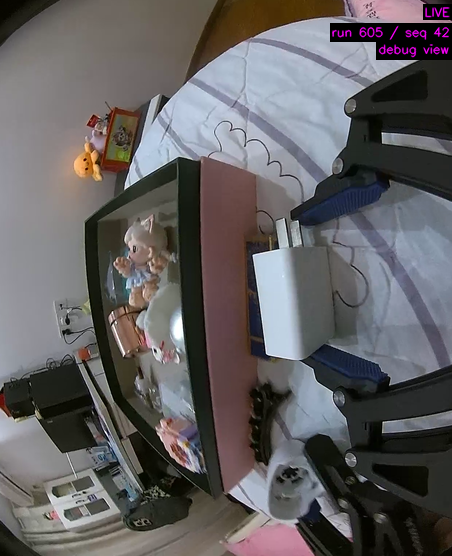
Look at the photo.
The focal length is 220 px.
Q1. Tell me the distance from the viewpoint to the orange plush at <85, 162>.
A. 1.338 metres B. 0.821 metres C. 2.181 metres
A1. B

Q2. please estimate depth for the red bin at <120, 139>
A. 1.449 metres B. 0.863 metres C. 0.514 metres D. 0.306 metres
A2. B

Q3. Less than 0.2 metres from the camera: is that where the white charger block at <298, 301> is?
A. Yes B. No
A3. A

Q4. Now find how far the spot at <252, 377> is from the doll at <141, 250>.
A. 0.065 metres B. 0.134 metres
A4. B

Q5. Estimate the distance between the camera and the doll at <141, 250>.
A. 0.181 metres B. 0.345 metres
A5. A

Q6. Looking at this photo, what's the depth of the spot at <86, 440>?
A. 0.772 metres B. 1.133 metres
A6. B

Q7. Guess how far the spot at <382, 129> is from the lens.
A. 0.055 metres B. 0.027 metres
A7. A

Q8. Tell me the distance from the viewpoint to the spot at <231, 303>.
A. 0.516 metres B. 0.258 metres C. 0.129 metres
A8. C

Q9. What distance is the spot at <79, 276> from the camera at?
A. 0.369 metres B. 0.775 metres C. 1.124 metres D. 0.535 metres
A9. C

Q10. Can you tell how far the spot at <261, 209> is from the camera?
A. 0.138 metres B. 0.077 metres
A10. A

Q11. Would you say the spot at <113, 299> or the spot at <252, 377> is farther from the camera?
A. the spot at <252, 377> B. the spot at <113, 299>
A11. B

